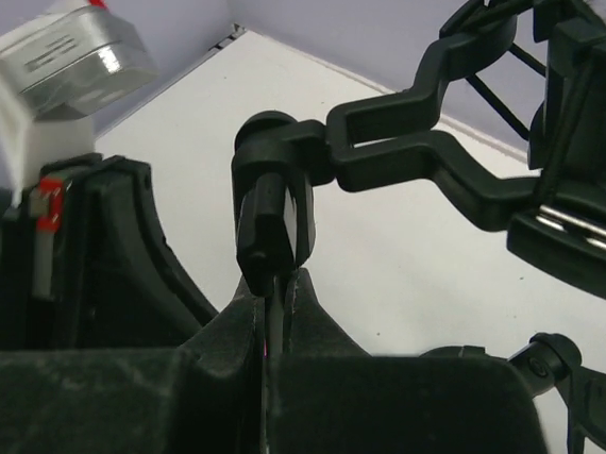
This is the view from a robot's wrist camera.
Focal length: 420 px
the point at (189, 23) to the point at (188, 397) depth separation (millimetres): 595
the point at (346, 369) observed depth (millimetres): 33
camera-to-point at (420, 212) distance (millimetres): 465
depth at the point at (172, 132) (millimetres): 554
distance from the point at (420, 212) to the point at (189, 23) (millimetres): 458
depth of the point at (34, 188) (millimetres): 149
